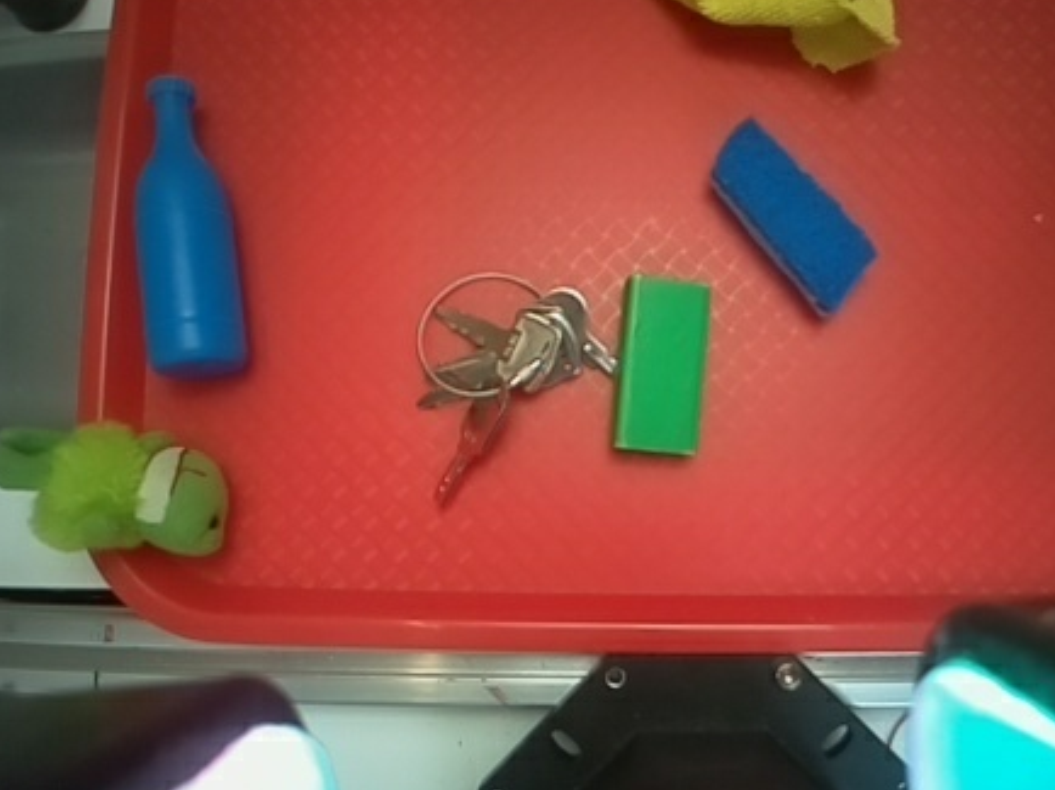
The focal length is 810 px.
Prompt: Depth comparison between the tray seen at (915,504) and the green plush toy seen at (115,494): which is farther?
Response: The tray.

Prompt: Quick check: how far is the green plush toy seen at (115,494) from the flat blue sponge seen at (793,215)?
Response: About 25.8 cm.

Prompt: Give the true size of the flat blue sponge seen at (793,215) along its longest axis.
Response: About 7.2 cm.

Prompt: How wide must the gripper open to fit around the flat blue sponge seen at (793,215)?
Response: About 3.2 cm.

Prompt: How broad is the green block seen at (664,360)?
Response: About 3.3 cm.

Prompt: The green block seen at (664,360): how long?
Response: About 6.5 cm.

